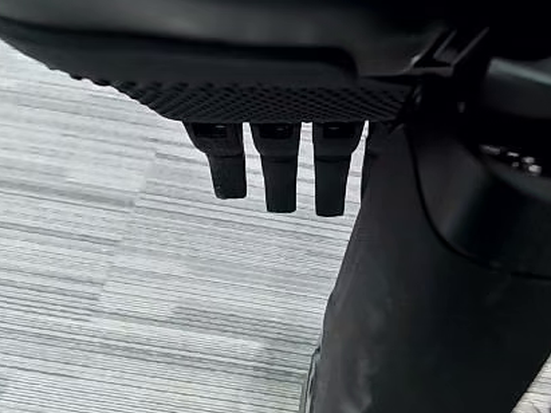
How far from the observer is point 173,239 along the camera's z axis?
60.3cm

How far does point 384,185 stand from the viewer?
6.9 centimetres

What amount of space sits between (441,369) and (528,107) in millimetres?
45

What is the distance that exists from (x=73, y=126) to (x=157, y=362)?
1.308ft

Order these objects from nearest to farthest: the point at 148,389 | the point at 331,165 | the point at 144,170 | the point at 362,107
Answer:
the point at 362,107 < the point at 331,165 < the point at 148,389 < the point at 144,170

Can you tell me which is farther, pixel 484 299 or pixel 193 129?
pixel 193 129

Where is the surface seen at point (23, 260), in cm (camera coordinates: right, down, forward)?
(-33.9, 7.3, 59.7)

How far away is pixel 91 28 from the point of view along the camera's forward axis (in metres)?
0.058

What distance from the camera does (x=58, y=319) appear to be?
22.10 inches

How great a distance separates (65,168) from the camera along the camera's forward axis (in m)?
0.657

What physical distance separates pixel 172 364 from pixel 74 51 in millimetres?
528

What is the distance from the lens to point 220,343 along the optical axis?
1.772ft

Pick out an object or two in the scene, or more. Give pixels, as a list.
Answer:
- grey floor (27, 270)

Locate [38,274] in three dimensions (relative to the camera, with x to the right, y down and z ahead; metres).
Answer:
(-0.315, 0.090, 0.587)

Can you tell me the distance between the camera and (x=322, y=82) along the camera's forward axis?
67 mm

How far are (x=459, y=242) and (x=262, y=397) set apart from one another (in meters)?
0.510

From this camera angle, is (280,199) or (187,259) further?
(187,259)

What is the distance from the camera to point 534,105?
0.177 ft
